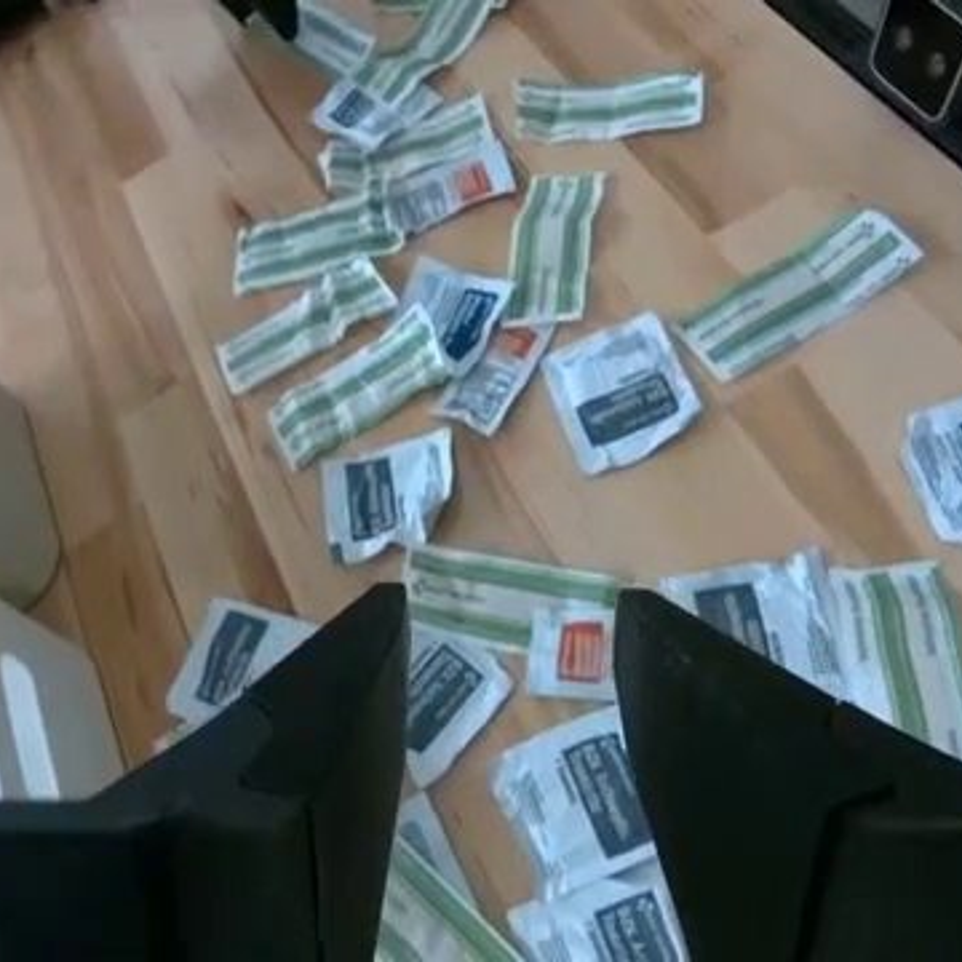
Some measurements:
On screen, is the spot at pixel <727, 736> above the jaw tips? no
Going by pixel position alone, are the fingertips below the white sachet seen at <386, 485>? yes
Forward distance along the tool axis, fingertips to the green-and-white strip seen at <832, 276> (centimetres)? around 24.5 centimetres
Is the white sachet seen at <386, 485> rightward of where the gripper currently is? no
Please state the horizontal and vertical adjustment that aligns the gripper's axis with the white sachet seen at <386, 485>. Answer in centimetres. left 3.6 centimetres and down 6.1 centimetres
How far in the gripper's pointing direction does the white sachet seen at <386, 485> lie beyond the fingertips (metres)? around 0.230 metres
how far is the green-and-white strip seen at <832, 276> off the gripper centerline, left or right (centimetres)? right 13.7 centimetres
